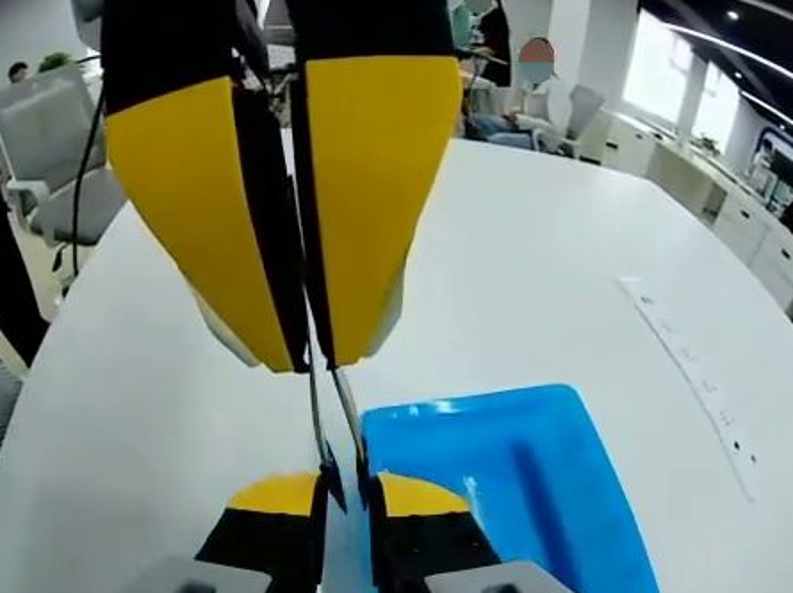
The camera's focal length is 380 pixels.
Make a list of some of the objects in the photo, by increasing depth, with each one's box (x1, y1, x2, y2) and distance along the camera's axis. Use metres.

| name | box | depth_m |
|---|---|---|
| gray mesh office chair | [533, 85, 604, 158] | 1.690 |
| white cabinet | [601, 116, 658, 176] | 2.310 |

